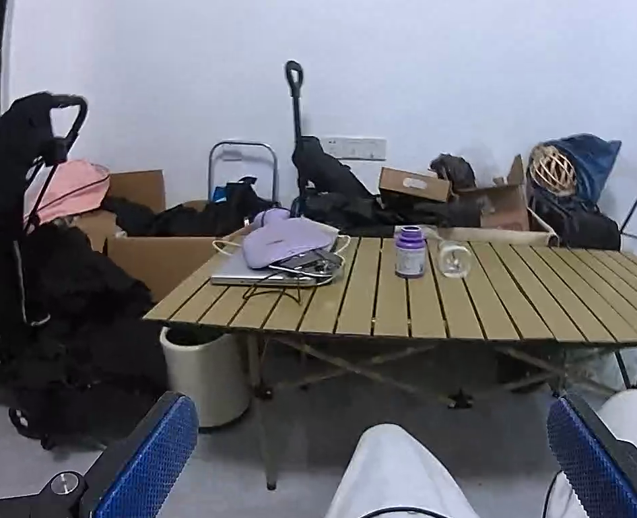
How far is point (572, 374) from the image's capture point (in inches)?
26.02

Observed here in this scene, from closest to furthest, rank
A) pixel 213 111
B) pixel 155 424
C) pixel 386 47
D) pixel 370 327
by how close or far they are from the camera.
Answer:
pixel 155 424, pixel 370 327, pixel 386 47, pixel 213 111

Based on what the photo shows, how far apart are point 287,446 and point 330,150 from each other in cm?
109.8

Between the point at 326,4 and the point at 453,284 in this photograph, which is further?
the point at 326,4

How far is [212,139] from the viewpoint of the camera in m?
1.638

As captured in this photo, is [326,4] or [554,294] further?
[326,4]

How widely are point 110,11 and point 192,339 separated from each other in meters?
1.600

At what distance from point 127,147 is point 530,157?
171.9 centimetres

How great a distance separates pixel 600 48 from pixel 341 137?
117.1 cm

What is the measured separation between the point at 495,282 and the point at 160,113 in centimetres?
151.9

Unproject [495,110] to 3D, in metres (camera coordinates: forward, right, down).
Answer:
(1.420, 0.669, -0.583)

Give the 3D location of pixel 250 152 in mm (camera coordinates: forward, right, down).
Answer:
(1630, -280, -431)

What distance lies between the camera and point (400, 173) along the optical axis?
122.2 cm

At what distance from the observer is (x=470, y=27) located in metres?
1.344

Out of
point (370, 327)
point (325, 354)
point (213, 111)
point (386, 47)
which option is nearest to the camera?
point (370, 327)

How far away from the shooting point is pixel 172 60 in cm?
156.0

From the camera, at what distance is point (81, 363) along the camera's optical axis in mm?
873

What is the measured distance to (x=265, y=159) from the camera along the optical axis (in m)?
1.631

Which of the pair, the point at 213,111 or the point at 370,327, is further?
the point at 213,111

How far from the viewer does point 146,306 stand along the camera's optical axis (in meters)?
1.067

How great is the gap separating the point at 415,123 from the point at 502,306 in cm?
101.3

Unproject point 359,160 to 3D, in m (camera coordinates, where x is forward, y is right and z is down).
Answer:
(1.591, 0.155, -0.387)

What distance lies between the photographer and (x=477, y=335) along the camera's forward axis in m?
0.598
